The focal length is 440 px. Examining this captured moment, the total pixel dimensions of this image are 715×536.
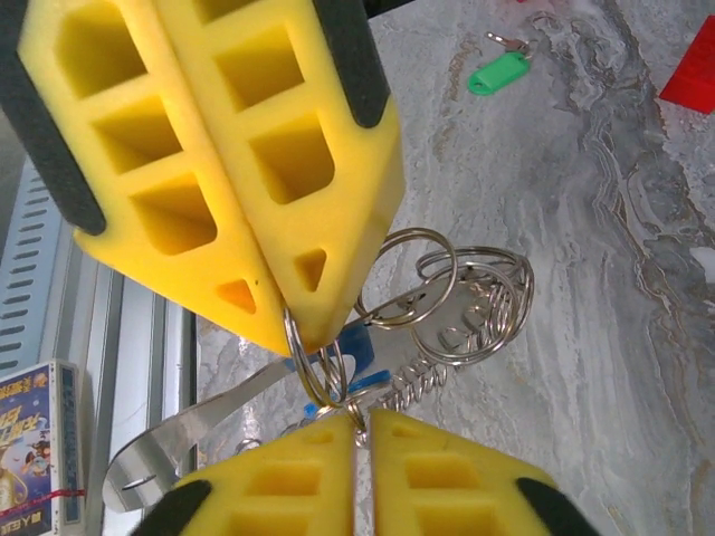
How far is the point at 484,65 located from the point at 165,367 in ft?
0.974

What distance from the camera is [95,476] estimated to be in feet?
0.740

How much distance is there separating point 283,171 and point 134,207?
22mm

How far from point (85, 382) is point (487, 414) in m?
0.224

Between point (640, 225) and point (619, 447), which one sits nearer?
point (619, 447)

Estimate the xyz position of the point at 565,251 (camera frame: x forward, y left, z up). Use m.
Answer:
(0.249, -0.118, 0.010)

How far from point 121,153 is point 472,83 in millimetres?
296

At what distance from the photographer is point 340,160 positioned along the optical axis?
0.199 ft

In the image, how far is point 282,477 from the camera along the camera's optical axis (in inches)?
2.84

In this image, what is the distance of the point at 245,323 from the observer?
67 millimetres

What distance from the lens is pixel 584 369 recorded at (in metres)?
0.221

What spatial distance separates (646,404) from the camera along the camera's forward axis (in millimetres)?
210

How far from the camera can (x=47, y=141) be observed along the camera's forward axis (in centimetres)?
6.1

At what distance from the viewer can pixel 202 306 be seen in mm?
66

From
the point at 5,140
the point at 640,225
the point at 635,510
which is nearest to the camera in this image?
the point at 635,510

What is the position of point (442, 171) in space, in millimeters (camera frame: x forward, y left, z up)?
(282, -54, 63)

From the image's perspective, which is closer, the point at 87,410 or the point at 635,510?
the point at 635,510

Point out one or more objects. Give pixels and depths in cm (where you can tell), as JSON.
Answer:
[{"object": "blue key", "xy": [360, 344]}, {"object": "worktop", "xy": [626, 369], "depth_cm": 21.8}, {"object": "green key", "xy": [498, 74], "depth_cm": 30.8}, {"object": "keyring", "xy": [475, 302]}]
